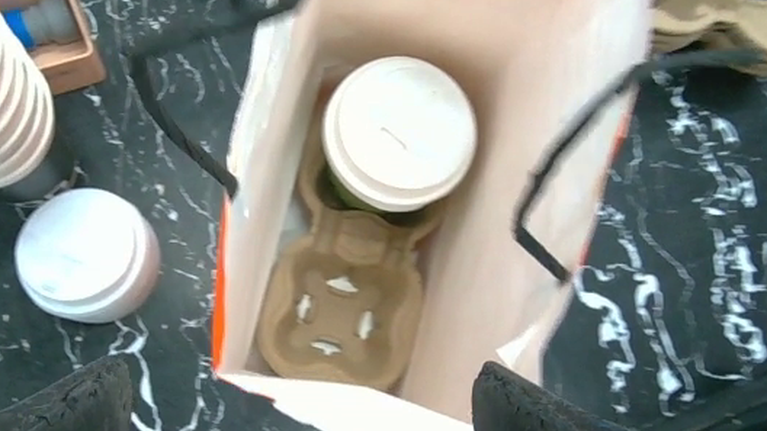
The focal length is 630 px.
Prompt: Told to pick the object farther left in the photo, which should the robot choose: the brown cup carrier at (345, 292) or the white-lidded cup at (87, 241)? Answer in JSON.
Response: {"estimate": "the white-lidded cup"}

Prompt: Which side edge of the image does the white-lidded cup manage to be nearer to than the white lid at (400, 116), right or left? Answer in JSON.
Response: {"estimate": "left"}

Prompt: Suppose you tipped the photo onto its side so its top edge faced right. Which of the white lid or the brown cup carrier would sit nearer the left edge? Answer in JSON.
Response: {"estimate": "the brown cup carrier"}

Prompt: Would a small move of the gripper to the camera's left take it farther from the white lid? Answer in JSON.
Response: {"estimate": "yes"}

